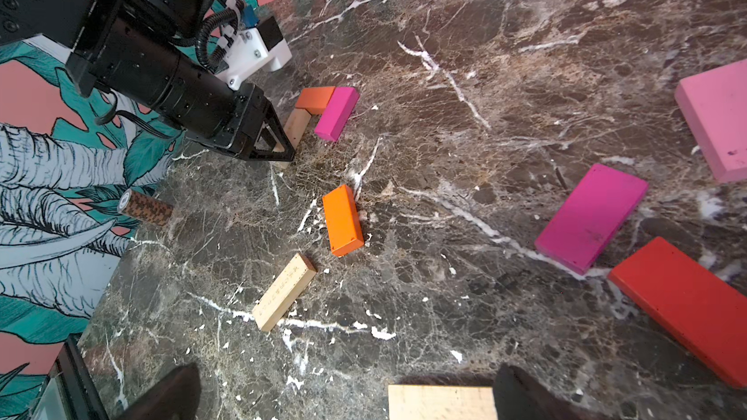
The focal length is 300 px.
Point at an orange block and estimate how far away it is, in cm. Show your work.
Pixel: (340, 208)
Opposite edges: (334, 190), (349, 252)
Apparent span = √((349 − 334)² + (252 − 190)²) = 64 px
Real span ≈ 6.1 cm
Depth = focal length × real span / apparent span = 300 × 6.1 / 64 = 28.6 cm
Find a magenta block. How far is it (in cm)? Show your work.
Pixel: (340, 107)
Opposite edges: (323, 139), (350, 86)
Apparent span = √((350 − 323)² + (139 − 86)²) = 59 px
Real span ≈ 6.5 cm
Depth = focal length × real span / apparent span = 300 × 6.5 / 59 = 33.1 cm
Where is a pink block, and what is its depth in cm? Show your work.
Pixel: (594, 212)
Opposite edges: (557, 260), (624, 172)
Apparent span = √((624 − 557)² + (260 − 172)²) = 111 px
Real span ≈ 6.3 cm
Depth = focal length × real span / apparent span = 300 × 6.3 / 111 = 17.0 cm
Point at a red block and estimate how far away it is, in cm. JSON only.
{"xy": [690, 318], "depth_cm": 14.4}
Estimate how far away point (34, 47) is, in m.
0.481
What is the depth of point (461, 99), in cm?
27.9
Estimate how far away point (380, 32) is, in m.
0.383
